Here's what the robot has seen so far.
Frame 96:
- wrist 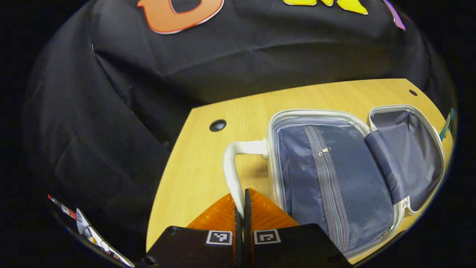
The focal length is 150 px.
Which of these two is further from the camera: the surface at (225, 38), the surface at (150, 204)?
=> The surface at (150, 204)
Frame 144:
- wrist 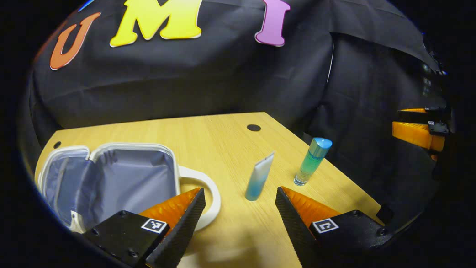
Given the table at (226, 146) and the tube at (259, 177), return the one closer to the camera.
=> The tube
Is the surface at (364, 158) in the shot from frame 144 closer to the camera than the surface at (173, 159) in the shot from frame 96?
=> No
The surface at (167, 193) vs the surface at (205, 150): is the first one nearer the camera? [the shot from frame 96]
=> Yes
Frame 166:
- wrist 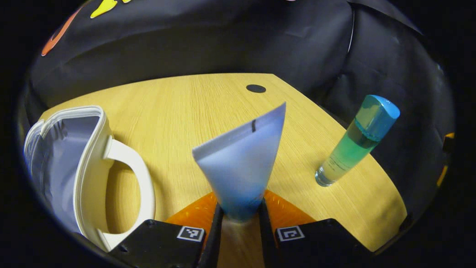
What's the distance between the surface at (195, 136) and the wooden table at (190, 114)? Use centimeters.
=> 6.5 centimeters
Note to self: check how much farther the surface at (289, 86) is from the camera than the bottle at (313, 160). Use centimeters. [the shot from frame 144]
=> 38.5 centimeters
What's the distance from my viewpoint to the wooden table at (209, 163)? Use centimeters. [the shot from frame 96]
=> 31.0 centimeters
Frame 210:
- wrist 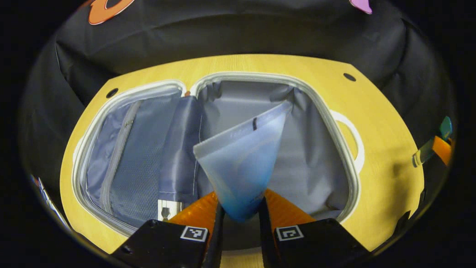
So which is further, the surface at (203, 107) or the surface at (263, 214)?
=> The surface at (203, 107)
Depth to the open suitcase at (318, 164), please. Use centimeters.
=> 18.0 centimeters
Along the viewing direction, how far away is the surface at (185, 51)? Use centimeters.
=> 39.9 centimeters
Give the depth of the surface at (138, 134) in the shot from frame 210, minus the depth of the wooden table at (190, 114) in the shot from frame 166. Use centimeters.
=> -6.4 centimeters
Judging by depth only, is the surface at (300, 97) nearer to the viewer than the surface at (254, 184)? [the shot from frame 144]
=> No
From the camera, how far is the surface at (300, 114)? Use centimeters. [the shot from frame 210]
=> 24.5 centimeters
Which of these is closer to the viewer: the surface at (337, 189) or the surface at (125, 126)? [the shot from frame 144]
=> The surface at (337, 189)
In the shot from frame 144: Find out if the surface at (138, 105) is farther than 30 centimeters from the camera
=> Yes
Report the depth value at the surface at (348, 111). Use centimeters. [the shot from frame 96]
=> 30.5 centimeters
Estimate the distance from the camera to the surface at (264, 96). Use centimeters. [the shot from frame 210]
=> 27.2 centimeters
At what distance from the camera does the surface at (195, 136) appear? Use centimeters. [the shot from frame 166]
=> 20.7 centimeters
